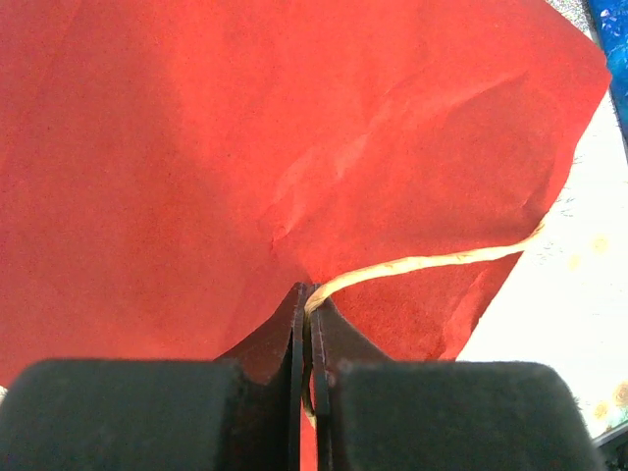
### How far off is the surface at [593, 183] from whoever took this picture?
A. 72 centimeters
B. 43 centimeters
B.

### Estimate how far from the lens the surface at [256, 153] is.
A. 10 centimeters
B. 19 centimeters
B.

### Estimate depth: the surface at [340, 124].
A. 18 centimeters
B. 31 centimeters
A.

### depth of the surface at [522, 292]
A. 42 centimeters
B. 29 centimeters
A.

### Please compute the straight-line distance between the surface at [567, 266] and the surface at [256, 153].
A. 23 centimeters
B. 40 centimeters
B.

### how far away is the surface at [561, 238] from the camera in this shot
A. 24 centimeters
B. 42 centimeters
B.

